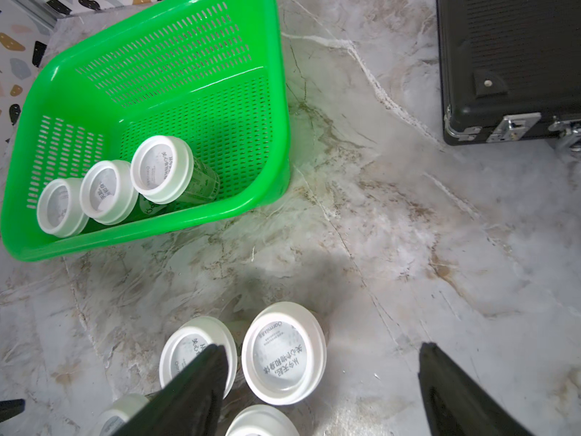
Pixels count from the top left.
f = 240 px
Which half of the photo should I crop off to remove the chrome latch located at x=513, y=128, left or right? right
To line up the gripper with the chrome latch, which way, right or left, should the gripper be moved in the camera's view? right
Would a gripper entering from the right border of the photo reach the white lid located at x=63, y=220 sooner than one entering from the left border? no
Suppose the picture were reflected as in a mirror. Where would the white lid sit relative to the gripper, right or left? right
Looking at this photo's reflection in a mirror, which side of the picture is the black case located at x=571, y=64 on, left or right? left
